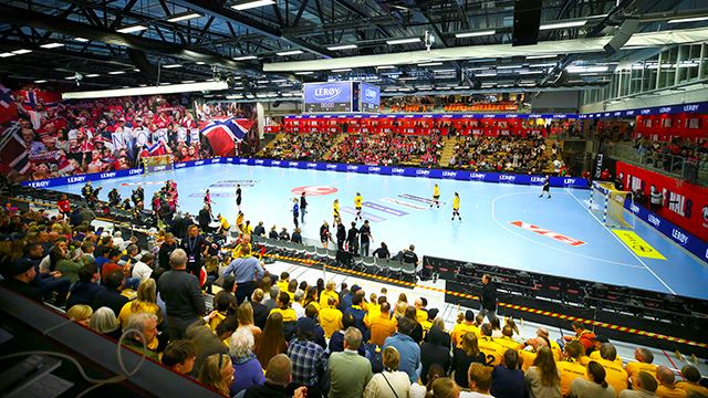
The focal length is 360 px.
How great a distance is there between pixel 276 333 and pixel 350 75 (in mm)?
24367

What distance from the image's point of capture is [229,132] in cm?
4384

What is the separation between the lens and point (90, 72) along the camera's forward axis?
21484 millimetres

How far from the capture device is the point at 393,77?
87.3 ft

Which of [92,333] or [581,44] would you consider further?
[581,44]

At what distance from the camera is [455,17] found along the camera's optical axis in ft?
47.6

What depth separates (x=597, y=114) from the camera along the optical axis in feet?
81.1

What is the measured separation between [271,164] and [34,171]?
2014 cm

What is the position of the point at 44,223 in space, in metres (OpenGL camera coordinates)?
(-9.35, -0.75, -10.90)

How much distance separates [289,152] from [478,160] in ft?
71.0

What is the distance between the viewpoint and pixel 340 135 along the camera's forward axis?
4359 cm

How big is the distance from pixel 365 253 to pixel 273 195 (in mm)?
12693

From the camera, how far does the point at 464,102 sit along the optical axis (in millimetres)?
38438

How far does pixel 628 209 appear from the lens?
65.7 feet

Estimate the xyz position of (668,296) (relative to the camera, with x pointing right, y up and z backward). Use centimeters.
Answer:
(693, -216, -793)

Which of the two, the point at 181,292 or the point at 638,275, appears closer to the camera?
the point at 181,292

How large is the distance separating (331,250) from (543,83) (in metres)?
22.9

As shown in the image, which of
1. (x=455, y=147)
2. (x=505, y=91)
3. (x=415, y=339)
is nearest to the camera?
(x=415, y=339)

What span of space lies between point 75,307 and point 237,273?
296cm

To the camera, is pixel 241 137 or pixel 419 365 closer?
pixel 419 365

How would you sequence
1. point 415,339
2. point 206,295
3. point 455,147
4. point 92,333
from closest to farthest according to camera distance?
point 92,333 → point 415,339 → point 206,295 → point 455,147

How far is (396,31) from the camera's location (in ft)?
60.6

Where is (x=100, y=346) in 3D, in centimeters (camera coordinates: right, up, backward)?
(-118, -69, -167)
